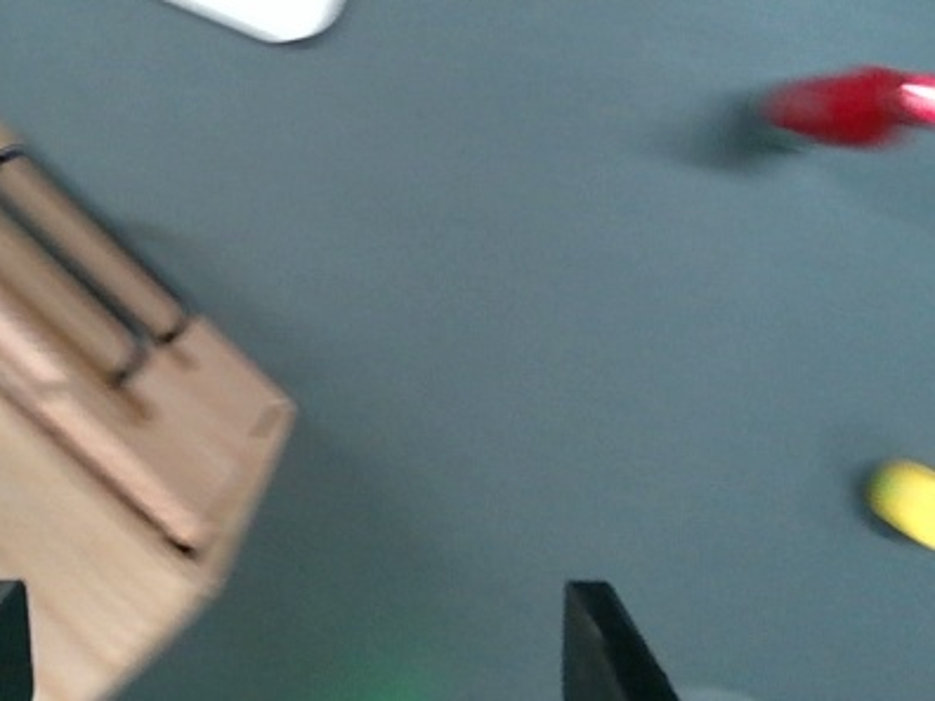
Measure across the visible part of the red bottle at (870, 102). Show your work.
True size ≈ 4.9 cm
Opposite edges: (870, 67), (870, 147)
Apparent size = 147 − 67 = 80 px
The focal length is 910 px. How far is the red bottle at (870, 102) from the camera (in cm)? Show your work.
Distance = focal length × true size ÷ apparent size = 910 × 4.9 ÷ 80 = 55.7 cm
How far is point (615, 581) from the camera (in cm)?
72.8
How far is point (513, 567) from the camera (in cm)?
73.2
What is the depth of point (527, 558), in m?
0.730
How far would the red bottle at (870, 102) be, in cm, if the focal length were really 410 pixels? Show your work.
Distance = focal length × true size ÷ apparent size = 410 × 4.9 ÷ 80 = 25.1 cm
